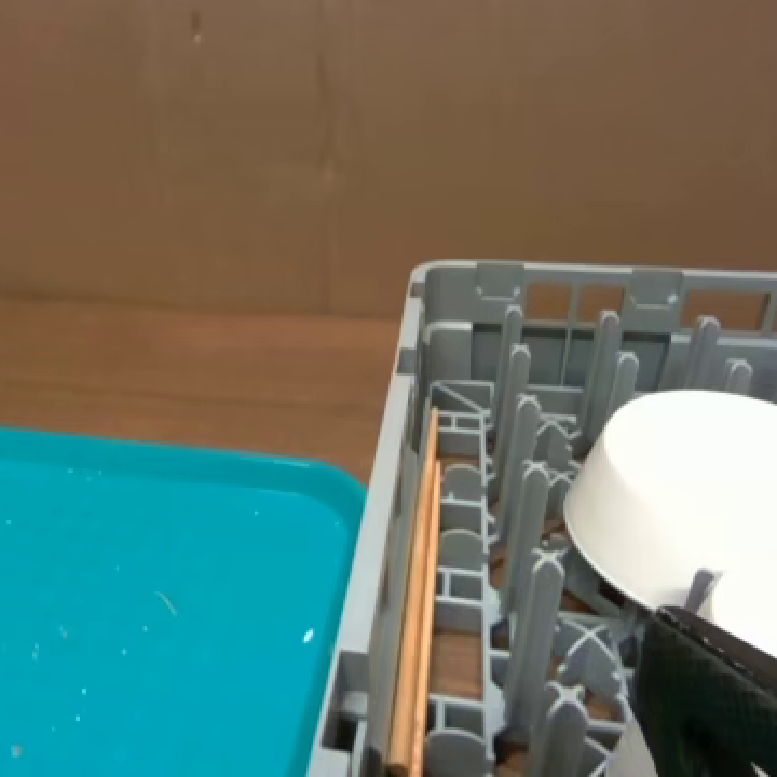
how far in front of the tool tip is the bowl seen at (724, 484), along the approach Roughly 14.7 centimeters ahead of the tips.
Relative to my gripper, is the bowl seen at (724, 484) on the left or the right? Should be right.
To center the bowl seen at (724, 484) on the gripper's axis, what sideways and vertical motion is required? You'd move 15.4 centimeters right and 6.8 centimeters down.
